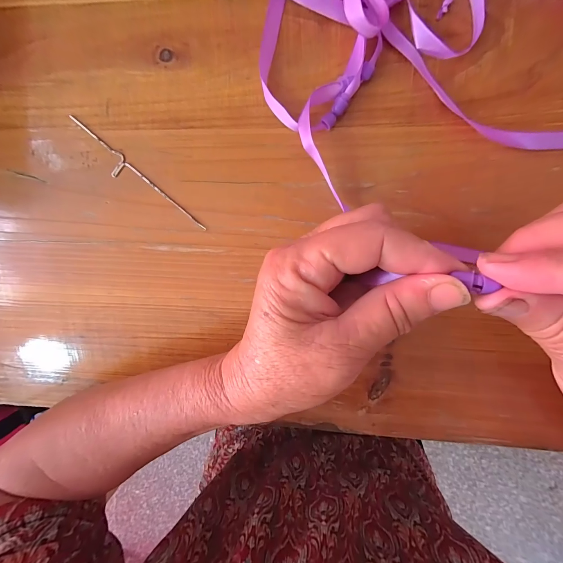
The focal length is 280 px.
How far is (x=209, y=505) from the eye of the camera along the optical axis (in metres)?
0.240

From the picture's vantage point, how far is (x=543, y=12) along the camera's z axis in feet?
0.551

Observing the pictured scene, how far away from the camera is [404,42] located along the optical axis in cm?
17.3

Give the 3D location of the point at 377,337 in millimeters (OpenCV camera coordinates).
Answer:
(39, 22, 113)

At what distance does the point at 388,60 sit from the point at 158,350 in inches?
10.21

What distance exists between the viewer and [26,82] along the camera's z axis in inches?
7.95

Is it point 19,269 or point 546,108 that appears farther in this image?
point 19,269

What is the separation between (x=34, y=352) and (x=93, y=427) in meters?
0.120

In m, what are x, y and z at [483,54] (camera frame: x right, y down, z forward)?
(0.125, -0.140, 0.174)

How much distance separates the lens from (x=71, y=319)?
0.225 m

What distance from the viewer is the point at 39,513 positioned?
0.170 m

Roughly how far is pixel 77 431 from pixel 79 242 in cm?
13.1

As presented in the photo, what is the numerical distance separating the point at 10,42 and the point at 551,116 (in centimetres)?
36.6

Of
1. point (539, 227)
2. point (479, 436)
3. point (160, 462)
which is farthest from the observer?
point (160, 462)

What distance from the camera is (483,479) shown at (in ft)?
3.207

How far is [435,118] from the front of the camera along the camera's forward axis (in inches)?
7.07

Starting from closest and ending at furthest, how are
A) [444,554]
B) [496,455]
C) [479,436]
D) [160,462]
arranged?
[479,436], [444,554], [496,455], [160,462]

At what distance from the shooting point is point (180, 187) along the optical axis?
0.201 meters

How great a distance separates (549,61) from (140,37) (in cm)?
26.1

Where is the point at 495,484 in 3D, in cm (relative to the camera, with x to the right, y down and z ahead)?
(74.3, 70.4, 97.6)

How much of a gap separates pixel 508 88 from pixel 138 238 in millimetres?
264
